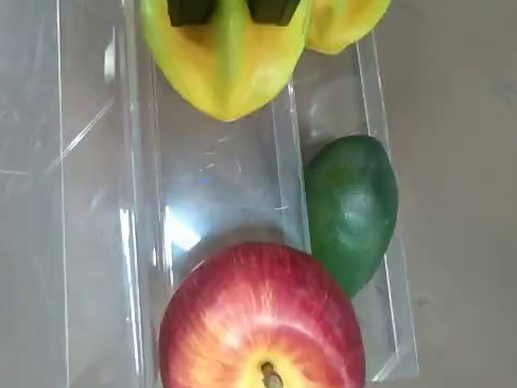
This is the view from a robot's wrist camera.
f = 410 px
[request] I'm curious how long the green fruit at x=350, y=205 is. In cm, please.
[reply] Approx. 8.6 cm.
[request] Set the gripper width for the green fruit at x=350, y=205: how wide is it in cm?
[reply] Approx. 4.9 cm.
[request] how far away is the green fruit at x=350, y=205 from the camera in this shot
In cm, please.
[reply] Approx. 22.2 cm.
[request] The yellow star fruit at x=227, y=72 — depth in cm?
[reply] Approx. 15.2 cm.
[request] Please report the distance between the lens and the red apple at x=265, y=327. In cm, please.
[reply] Approx. 13.6 cm.
